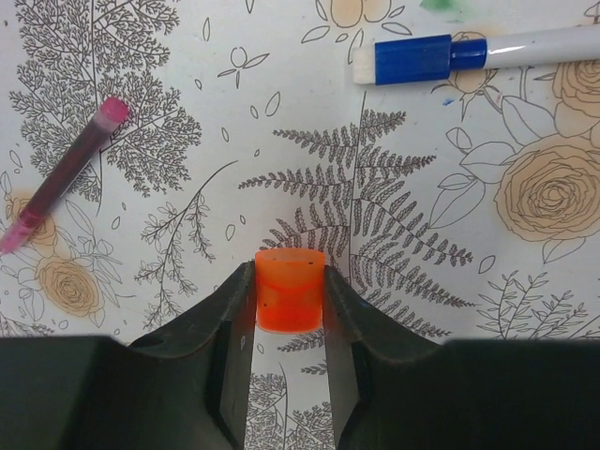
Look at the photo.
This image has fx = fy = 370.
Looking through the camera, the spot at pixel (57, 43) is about 14.7 centimetres away.
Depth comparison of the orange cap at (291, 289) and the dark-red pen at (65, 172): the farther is the dark-red pen.
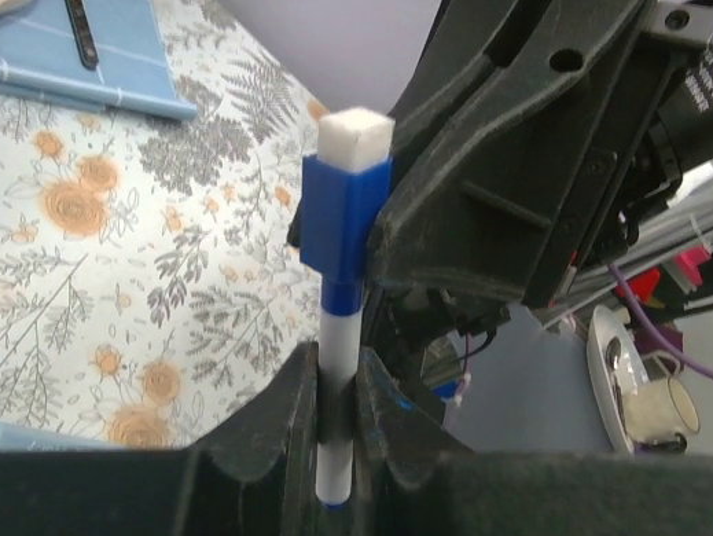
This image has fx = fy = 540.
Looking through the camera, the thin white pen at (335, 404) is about 12.7 centimetres away.
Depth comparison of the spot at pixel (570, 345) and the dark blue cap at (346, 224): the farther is the spot at pixel (570, 345).
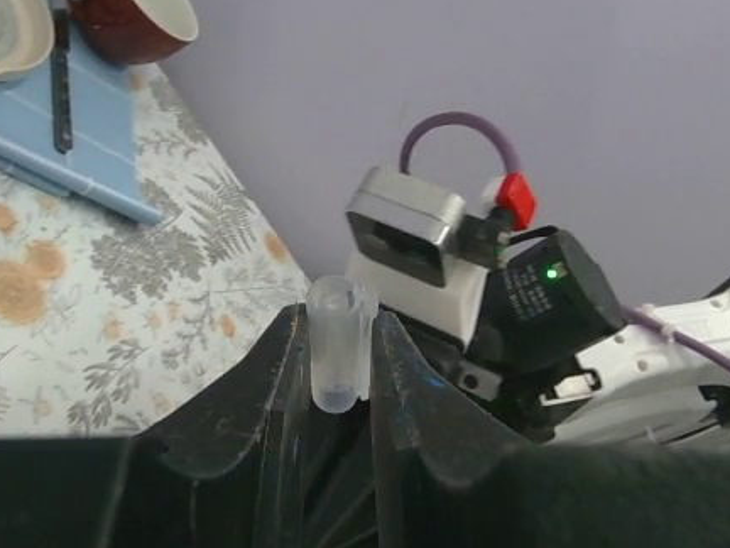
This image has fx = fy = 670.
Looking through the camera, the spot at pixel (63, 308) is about 44.0 centimetres away.
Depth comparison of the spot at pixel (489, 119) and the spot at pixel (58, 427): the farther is the spot at pixel (489, 119).
